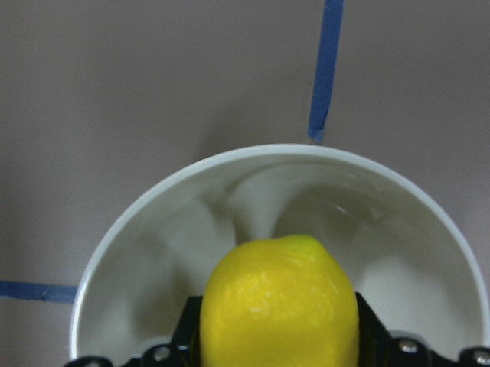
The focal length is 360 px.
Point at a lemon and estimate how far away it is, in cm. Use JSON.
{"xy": [279, 307], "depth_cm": 12.1}
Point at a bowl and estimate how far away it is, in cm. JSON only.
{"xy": [403, 254], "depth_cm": 19.0}
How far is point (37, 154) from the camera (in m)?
0.19
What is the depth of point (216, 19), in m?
0.18
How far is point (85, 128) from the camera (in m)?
0.19
